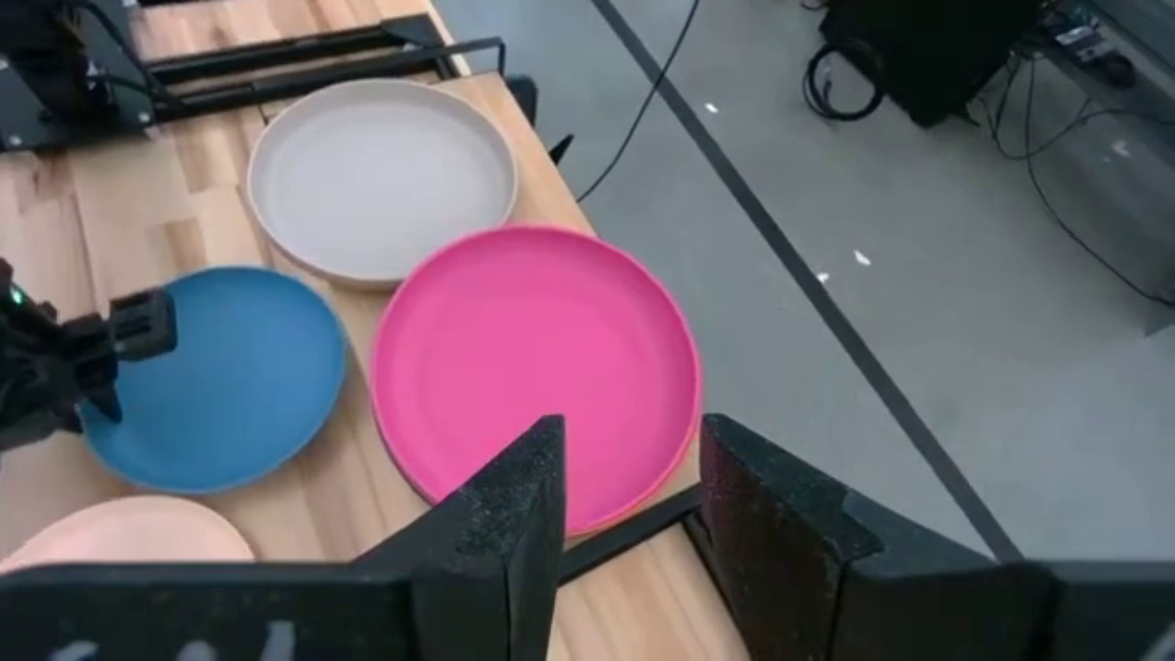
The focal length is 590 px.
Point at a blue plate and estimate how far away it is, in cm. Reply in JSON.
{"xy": [226, 401], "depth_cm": 49.7}
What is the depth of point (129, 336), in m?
0.407
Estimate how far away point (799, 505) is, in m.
0.069
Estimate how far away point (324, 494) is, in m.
0.487
